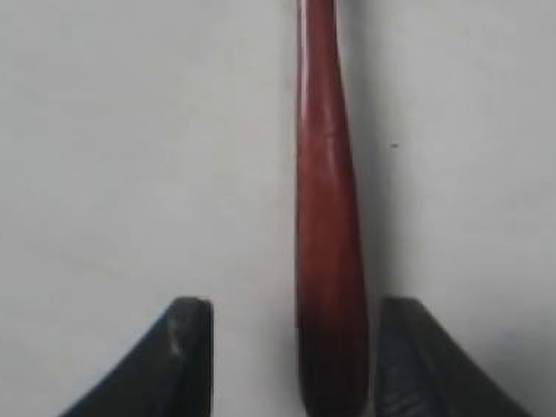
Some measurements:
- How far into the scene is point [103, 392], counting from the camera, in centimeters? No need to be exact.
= 9
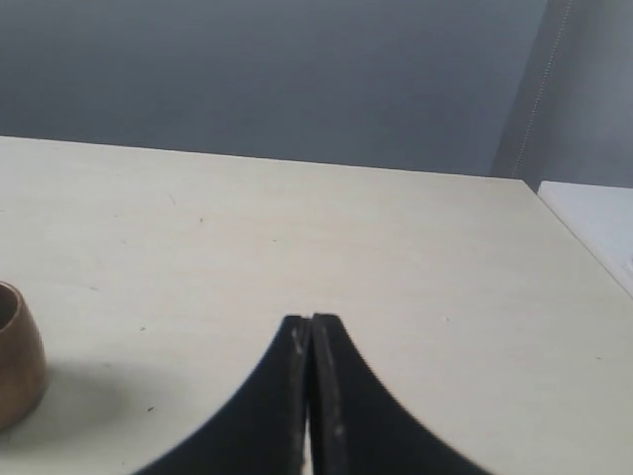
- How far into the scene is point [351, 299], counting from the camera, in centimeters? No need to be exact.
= 45
